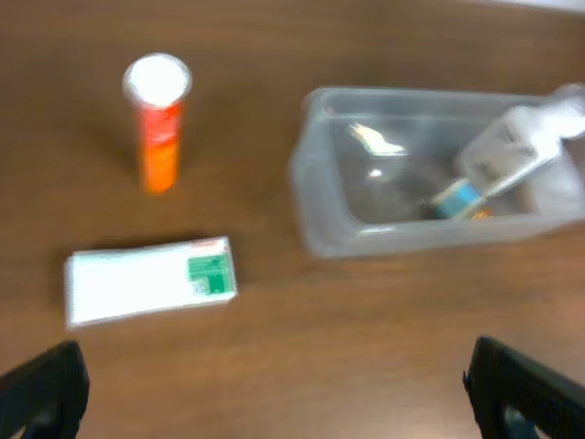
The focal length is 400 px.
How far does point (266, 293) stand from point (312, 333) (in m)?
0.055

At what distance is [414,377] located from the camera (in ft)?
1.211

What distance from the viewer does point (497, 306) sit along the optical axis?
425 millimetres

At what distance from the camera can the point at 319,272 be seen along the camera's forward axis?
0.382 m

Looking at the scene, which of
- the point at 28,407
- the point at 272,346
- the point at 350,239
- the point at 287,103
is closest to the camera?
the point at 28,407

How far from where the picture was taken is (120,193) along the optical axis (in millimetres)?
355

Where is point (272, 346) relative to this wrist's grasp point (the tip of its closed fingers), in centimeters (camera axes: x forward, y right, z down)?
(24.7, -1.4, 7.6)

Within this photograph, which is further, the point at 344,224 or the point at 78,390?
the point at 344,224

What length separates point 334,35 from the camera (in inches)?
20.19

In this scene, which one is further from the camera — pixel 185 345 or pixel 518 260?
pixel 518 260

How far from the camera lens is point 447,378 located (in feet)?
1.239

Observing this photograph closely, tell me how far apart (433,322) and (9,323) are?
0.371 m

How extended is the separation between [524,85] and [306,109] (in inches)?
14.12

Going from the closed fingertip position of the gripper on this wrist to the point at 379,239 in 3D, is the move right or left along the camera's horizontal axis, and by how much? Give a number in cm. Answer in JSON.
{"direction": "right", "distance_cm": 7.6}

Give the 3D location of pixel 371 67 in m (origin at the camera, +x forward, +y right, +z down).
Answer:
(0.509, 0.100, -0.194)

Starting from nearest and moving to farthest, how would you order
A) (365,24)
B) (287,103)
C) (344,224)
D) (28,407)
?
(28,407)
(344,224)
(287,103)
(365,24)

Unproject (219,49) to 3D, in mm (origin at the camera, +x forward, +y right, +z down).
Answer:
(451, -83, -195)

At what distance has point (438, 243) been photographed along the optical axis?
16.33 inches

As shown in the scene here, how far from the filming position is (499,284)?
0.436m

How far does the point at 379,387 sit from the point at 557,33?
66.5 cm

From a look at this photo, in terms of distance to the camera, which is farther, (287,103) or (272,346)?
(287,103)

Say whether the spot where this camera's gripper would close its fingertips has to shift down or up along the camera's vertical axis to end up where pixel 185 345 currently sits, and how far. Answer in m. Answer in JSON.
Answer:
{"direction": "down", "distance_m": 0.070}

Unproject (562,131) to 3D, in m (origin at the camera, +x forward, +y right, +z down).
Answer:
(0.396, 0.268, -0.088)

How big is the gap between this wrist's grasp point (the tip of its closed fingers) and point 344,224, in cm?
20.6

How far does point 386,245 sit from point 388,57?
0.939 feet

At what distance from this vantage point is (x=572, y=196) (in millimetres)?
441

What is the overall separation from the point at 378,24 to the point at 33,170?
1.515 feet
